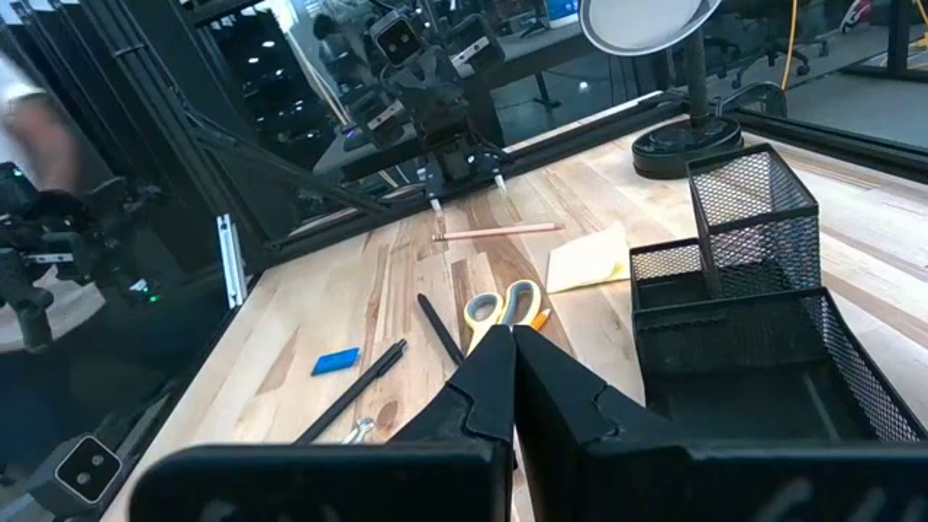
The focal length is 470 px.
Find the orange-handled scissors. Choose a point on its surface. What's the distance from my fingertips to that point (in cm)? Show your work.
Where the fingertips would meet: pixel (518, 341), depth ≈ 10.9 cm
Orange-handled scissors: pixel (503, 312), depth ≈ 41.4 cm
Ahead = object depth - fingertip depth = 41.4 - 10.9 = 30.5 cm
Right of the fingertips ≈ 1.7 cm
Down from the fingertips ≈ 2.6 cm
Distance = sqrt(ahead^2 + right^2 + down^2) = sqrt(30.5^2 + 1.7^2 + 2.6^2) = 30.7 cm
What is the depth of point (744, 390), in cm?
27.0
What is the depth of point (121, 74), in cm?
65.0
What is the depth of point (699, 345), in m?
0.275
